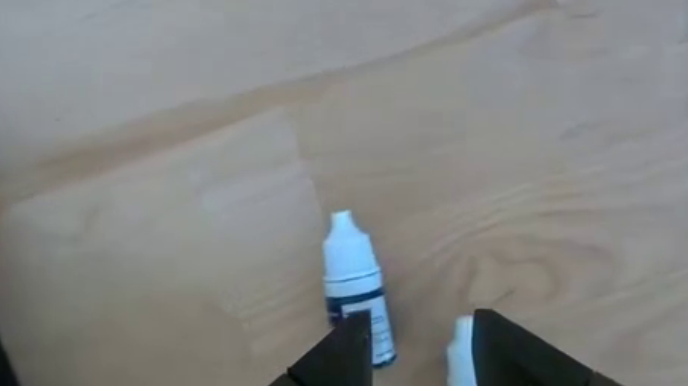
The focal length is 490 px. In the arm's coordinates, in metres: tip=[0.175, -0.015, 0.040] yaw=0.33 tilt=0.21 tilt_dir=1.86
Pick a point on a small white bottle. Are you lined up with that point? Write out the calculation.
Small white bottle: at (355, 276)
Going straight down, the gripper lands at: (403, 274)
Gap right in the image ≈ -0.016 m
Gap up in the image ≈ 0.002 m
Image right, in the arm's axes = (cos(yaw), sin(yaw)) = (cos(0.33), sin(0.33)) = (0.946, 0.324)
Image up, in the arm's axes = (-sin(yaw), cos(yaw)) = (-0.324, 0.946)
Move = gap right × image right + gap up × image up = -0.016 × (0.946, 0.324) + 0.002 × (-0.324, 0.946) = (-0.016, -0.003) m
Goal = tip + move = (0.175, -0.015) + (-0.016, -0.003) = (0.159, -0.018) m
Length of the move = √((-0.016)² + (-0.003)²) = 0.016 m
Lined up (within 0.02 m)? 0.016 < 0.02, so yes
